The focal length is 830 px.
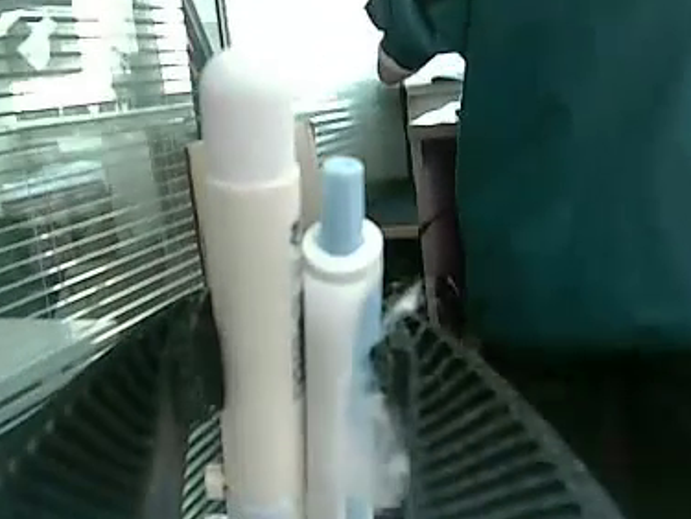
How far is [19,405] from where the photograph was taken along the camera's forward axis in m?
1.03

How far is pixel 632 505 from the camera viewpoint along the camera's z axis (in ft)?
4.06

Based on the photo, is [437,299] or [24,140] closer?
[24,140]

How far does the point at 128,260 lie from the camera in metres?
1.20

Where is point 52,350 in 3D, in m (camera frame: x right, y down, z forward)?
(-0.377, 0.117, 1.072)

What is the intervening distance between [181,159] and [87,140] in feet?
0.70

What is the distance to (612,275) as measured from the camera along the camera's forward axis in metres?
1.07

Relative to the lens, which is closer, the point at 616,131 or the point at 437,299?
the point at 616,131

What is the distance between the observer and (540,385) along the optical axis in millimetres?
1197

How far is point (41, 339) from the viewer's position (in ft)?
3.46

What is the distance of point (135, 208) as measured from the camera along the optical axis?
1216 millimetres

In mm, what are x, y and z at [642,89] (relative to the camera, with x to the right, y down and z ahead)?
(355, -204, 991)

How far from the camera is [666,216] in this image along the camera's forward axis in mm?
1033

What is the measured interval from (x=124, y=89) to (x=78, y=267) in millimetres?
275

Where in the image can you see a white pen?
(255, 256)

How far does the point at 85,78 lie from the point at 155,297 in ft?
1.14

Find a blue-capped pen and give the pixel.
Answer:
[343, 291]

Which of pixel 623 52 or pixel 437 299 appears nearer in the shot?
pixel 623 52

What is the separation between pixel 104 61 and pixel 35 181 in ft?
0.71
